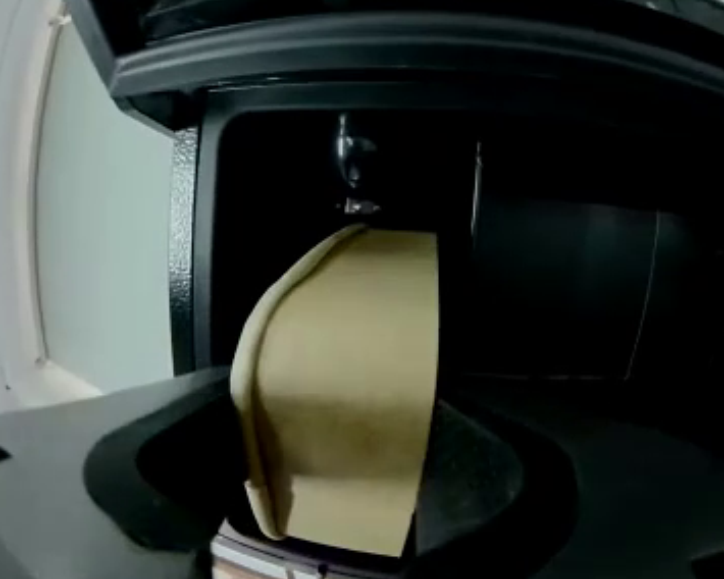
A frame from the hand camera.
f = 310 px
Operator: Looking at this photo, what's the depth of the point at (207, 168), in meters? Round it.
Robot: About 0.15 meters
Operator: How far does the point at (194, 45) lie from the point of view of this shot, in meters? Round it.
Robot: About 0.08 meters
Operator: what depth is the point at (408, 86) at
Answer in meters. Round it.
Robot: About 0.12 meters
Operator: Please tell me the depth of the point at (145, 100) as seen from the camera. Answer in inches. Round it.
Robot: About 5 inches
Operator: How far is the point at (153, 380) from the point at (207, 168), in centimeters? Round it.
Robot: About 120 centimeters
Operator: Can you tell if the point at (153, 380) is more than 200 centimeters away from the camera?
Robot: No
